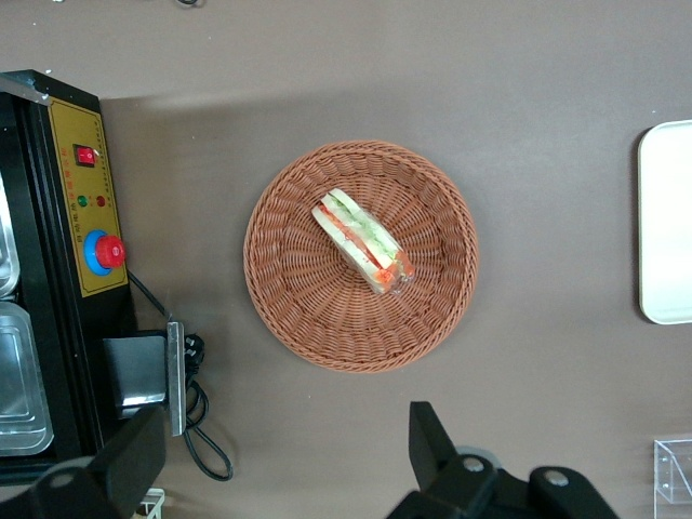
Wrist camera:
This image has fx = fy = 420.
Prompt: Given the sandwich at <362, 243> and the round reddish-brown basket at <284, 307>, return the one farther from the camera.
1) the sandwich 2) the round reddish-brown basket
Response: 2

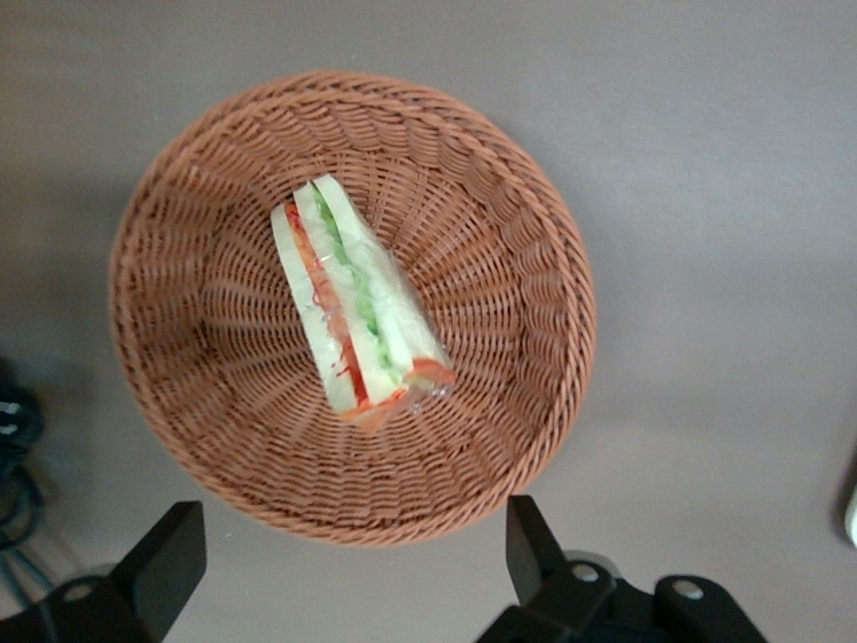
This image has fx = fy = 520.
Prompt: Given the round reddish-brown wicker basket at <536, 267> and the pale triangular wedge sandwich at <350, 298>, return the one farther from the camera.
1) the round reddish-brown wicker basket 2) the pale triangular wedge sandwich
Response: 1

